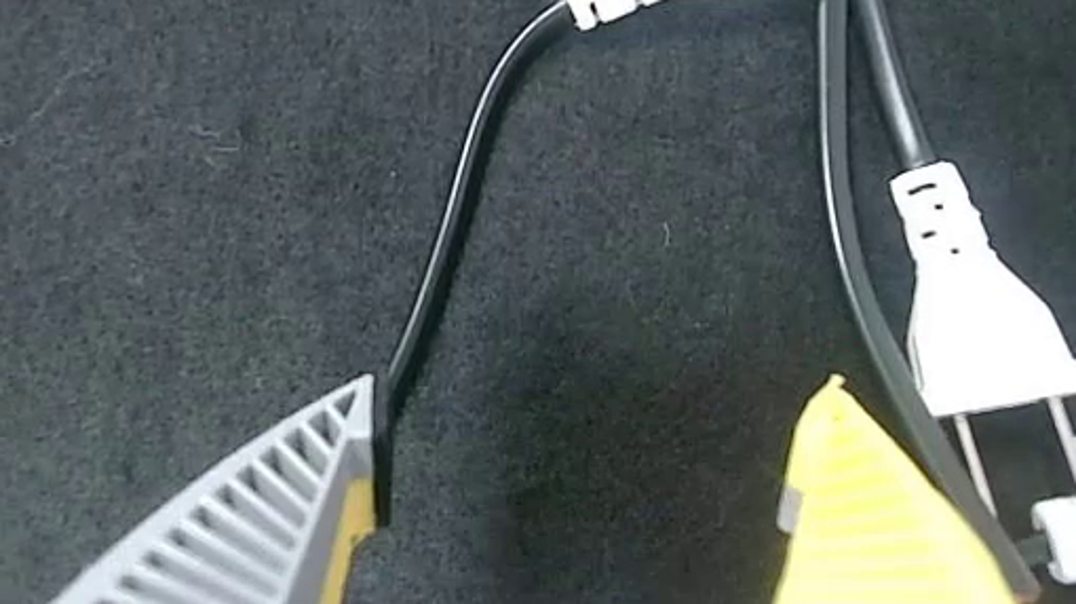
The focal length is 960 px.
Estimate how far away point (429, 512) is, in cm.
15.6
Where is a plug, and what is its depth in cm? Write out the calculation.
Position in the image: (988, 343)
Edges: (916, 379), (1043, 301)
Apparent size = sqrt((1043 - 916)**2 + (379 - 301)**2) = 149 px
True size ~ 2.1 cm
Depth = focal length * true size / apparent size = 960 * 2.1 / 149 = 13.5 cm
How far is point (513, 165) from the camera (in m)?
0.162
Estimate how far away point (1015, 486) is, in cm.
14.8
